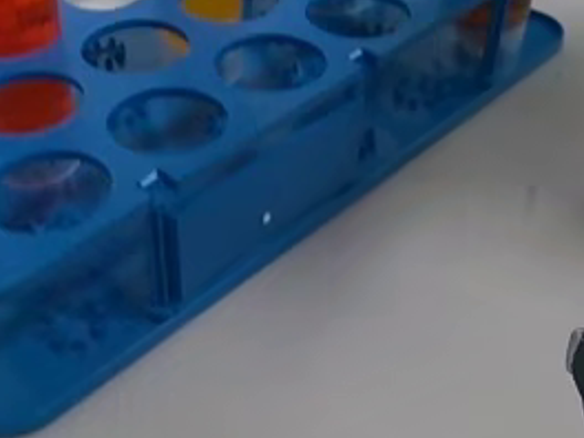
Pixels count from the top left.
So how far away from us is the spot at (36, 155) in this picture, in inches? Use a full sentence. Along the camera's viewing axis, the spot at (36, 155) is 7.7 in out.
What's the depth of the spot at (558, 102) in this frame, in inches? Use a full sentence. The estimated depth of the spot at (558, 102) from the camera is 11.7 in.
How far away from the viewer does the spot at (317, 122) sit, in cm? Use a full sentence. Looking through the camera, the spot at (317, 122) is about 22.7 cm away.
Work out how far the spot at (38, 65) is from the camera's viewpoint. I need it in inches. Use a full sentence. From the lens, the spot at (38, 65) is about 8.8 in away.
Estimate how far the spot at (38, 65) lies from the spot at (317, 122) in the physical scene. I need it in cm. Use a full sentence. The 3D distance between the spot at (317, 122) and the spot at (38, 65) comes to 7.3 cm.
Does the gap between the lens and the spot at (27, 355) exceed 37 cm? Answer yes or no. No
